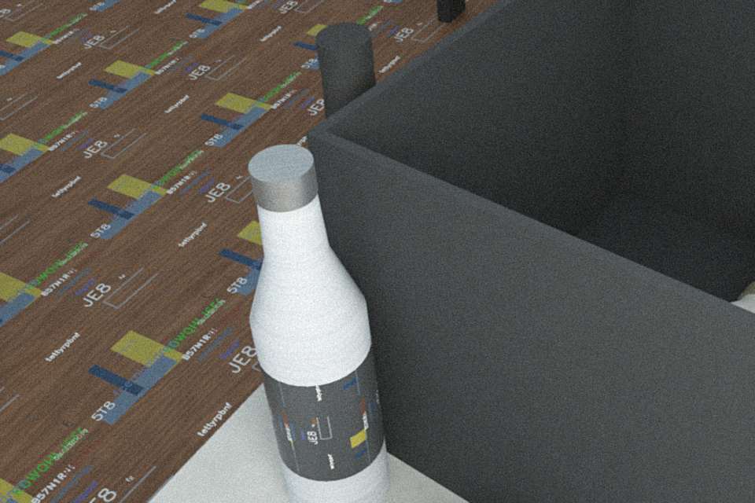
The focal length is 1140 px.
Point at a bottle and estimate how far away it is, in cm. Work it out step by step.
Location: (314, 343)
Edge pixels: (252, 335), (367, 318)
Span in pixels = √((367 - 252)² + (335 - 318)²) = 116 px
Actual span ≈ 5.8 cm
Distance from the camera = focal length · actual span / span in pixels = 1140 · 5.8 / 116 = 57.0 cm
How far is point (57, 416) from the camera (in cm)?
178.3
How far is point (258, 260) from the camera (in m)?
2.030
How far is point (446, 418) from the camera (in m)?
0.618
